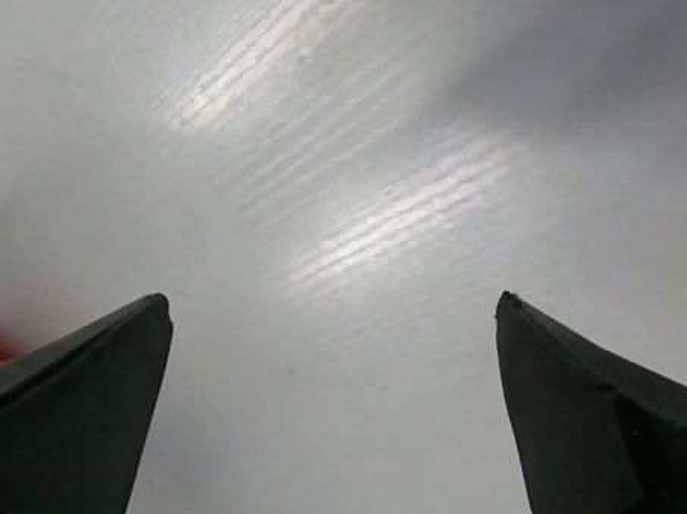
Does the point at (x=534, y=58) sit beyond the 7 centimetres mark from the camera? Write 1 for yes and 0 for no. 1
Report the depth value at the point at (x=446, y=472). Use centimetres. 27.5
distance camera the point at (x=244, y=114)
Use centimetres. 21.2
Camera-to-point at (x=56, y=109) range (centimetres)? 23.5
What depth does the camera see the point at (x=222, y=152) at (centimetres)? 22.3
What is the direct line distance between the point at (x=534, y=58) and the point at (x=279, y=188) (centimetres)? 10.1
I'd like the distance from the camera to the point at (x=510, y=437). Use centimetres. 25.3
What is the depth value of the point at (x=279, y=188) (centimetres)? 22.4
